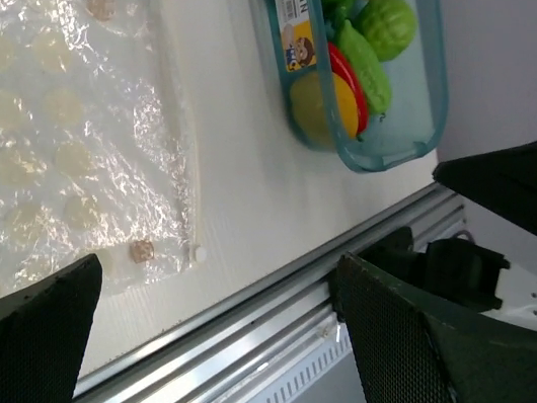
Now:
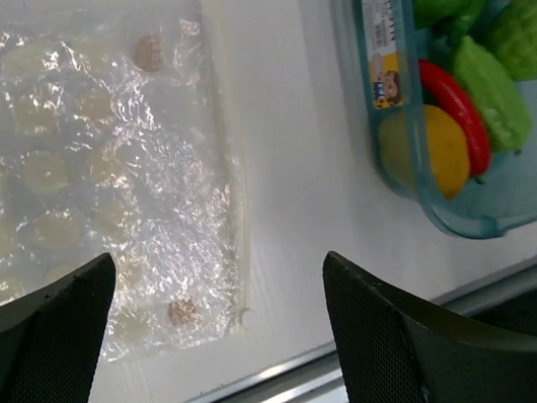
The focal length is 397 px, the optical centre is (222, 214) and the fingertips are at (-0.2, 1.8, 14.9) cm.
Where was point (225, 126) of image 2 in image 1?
[173, 75]
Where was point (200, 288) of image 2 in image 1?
[156, 227]
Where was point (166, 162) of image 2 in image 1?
[119, 107]
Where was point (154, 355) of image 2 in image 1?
[120, 293]
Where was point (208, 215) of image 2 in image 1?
[159, 159]
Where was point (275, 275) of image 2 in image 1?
[220, 215]
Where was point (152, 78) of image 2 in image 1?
[104, 26]
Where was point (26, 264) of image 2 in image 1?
out of view
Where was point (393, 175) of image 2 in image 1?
[304, 127]
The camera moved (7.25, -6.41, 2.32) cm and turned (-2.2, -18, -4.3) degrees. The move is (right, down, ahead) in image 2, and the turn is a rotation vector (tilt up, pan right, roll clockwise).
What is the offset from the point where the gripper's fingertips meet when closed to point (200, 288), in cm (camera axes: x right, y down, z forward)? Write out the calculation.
Same point in image 1: (156, 227)
Lens distortion: small
With the camera's turn undone = (156, 227) rotated by (2.2, 18, 4.3) degrees = (281, 211)
Disparity in x = 281 - 200 = 81 px
Pixels from centre = 281 - 222 = 59 px
Depth = (focal length × move right - pixels from centre × move ahead) / disparity = (397 × 7.25 - 59 × 2.32) / 81 = (2878.25 - 136.88) / 81 = 2741.37 / 81 = 33.8 cm
Right of the camera = (x - centre x) × depth / focal length = (200 - 222) × 33.8 / 397 = -1.9 cm
Down from the camera = (y - centre y) × depth / focal length = (288 - 214) × 33.8 / 397 = 6.3 cm
Offset = (right, down, depth) - fingertips = (-1.9, 6.3, 33.8) - (-0.2, 1.8, 14.9) = (-1.7, 4.5, 18.9) cm
Between the fingers? no
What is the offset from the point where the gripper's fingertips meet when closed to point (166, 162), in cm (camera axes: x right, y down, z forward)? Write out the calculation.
Same point in image 1: (119, 107)
Lens distortion: small
With the camera's turn undone = (119, 107) rotated by (2.2, 18, 4.3) degrees = (254, 91)
Disparity in x = 254 - 166 = 88 px
Pixels from centre = 254 - 222 = 32 px
Depth = (focal length × move right - pixels from centre × move ahead) / disparity = (397 × 7.25 - 32 × 2.32) / 88 = (2878.25 - 74.24) / 88 = 2804.01 / 88 = 31.9 cm
Right of the camera = (x - centre x) × depth / focal length = (166 - 222) × 31.9 / 397 = -4.5 cm
Down from the camera = (y - centre y) × depth / focal length = (162 - 214) × 31.9 / 397 = -4.2 cm
Offset = (right, down, depth) - fingertips = (-4.5, -4.2, 31.9) - (-0.2, 1.8, 14.9) = (-4.3, -6.0, 17.0) cm
Between the fingers? no
